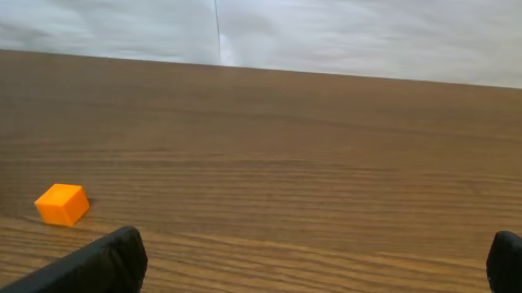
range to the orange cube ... 0.312 meters.
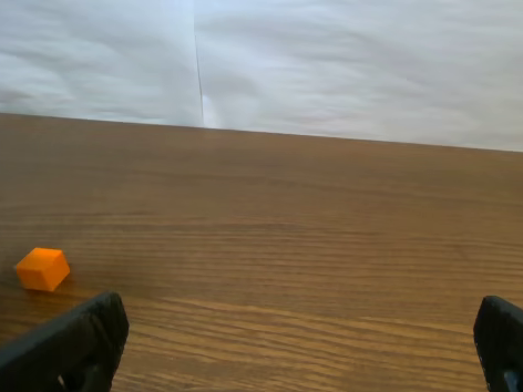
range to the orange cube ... 0.311 meters.
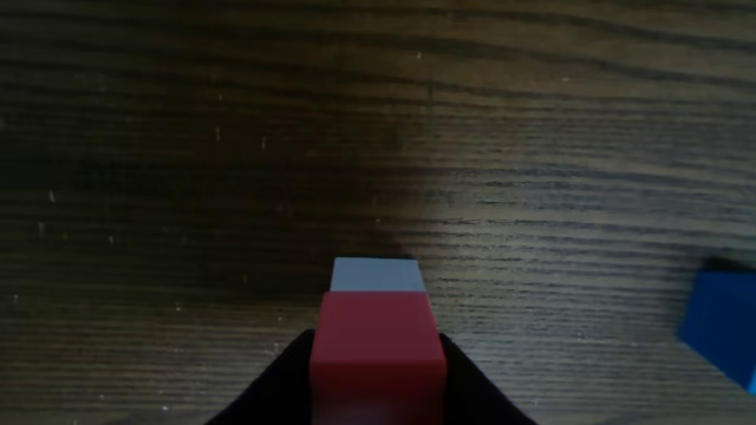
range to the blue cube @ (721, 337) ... 0.116 meters.
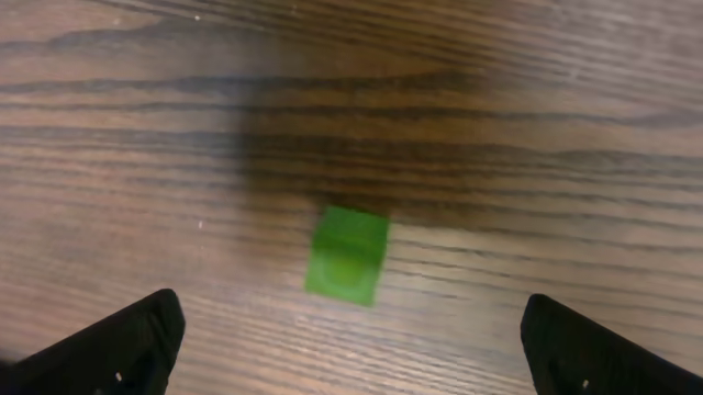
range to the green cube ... 0.123 meters.
